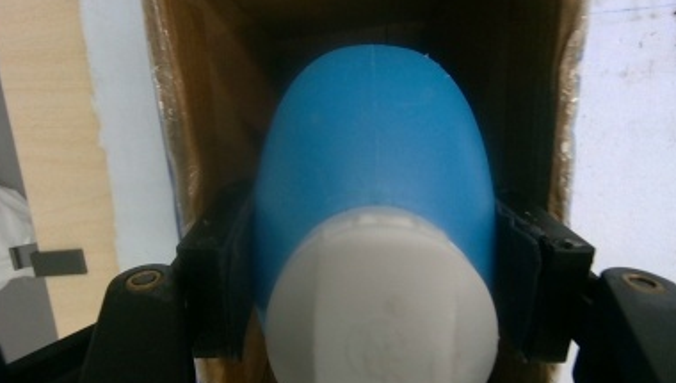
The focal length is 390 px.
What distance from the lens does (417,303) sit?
6.2cm

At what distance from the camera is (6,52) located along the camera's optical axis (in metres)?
0.269

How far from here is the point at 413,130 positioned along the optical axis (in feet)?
0.269

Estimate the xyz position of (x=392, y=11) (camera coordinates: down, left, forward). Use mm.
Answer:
(-98, -29, 212)

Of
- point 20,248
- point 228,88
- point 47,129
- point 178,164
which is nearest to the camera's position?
point 178,164

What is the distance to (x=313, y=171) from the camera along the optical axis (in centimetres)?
8.0

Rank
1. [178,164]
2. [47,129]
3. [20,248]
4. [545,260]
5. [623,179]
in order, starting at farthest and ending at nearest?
[20,248]
[47,129]
[623,179]
[178,164]
[545,260]

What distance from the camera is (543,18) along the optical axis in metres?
0.098

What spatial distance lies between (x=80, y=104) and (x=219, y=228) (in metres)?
0.264

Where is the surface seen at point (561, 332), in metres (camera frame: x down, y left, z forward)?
(0.028, -0.044, 0.076)

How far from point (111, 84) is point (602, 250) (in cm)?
35.3

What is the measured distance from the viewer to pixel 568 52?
91mm

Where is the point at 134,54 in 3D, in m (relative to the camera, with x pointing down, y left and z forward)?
(-0.093, 0.138, 0.256)

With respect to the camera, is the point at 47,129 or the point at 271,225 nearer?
the point at 271,225

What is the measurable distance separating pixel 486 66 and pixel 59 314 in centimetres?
36.3

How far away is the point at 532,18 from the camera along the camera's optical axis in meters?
0.104

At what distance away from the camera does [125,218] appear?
0.281 m

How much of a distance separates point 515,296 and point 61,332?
14.53 inches

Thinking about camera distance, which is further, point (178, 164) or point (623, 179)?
point (623, 179)

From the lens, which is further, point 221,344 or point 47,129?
point 47,129

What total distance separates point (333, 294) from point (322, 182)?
25 mm

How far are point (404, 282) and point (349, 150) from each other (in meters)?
0.030

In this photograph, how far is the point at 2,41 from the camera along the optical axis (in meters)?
0.268
